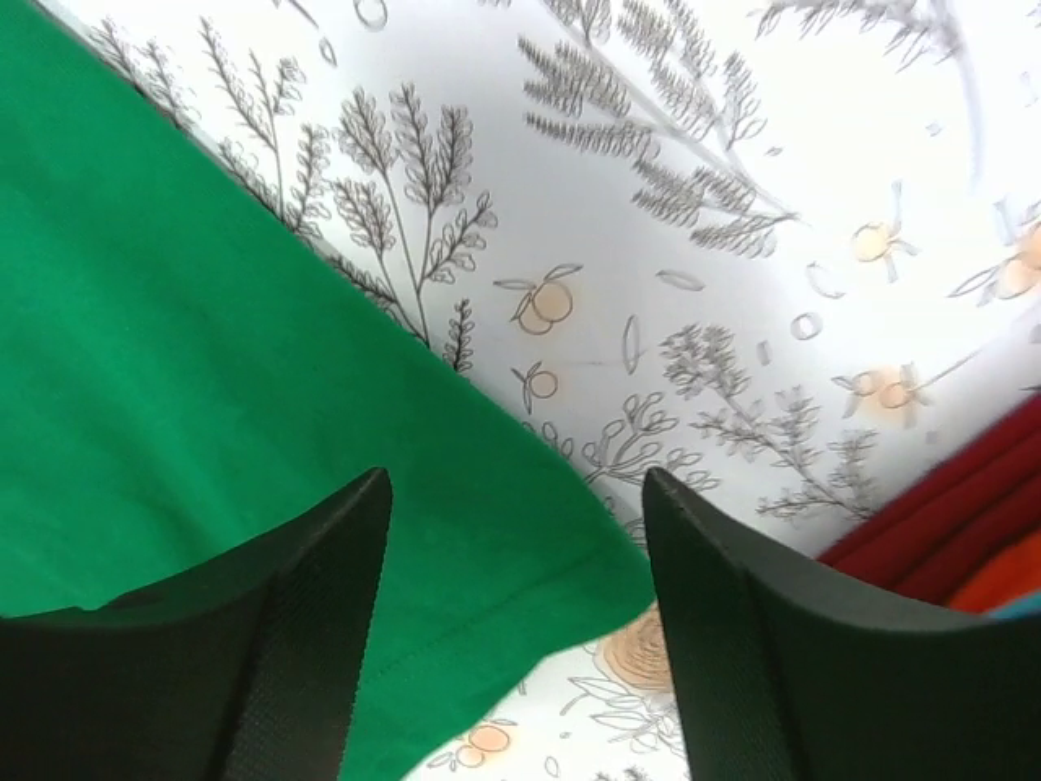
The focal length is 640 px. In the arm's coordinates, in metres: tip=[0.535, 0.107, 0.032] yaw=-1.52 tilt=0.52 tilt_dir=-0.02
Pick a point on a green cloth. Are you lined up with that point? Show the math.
Green cloth: pixel (200, 381)
Going straight down, the gripper lands at: (513, 454)
Error right in the image ~ -0.074 m
Error up in the image ~ 0.022 m
Image right, in the arm's axes = (cos(yaw), sin(yaw)) = (cos(-1.52), sin(-1.52)) = (0.051, -0.999)
Image up, in the arm's axes = (-sin(yaw), cos(yaw)) = (0.999, 0.051)
Move = error right * image right + error up * image up = -0.074 * (0.051, -0.999) + 0.022 * (0.999, 0.051) = (0.018, 0.075) m
Goal = tip + move = (0.535, 0.107) + (0.018, 0.075) = (0.553, 0.182) m
Distance to move = sqrt(0.018**2 + 0.075**2) = 0.077 m
Lined up (within 0.02 m)? 0.077 >= 0.02, so no
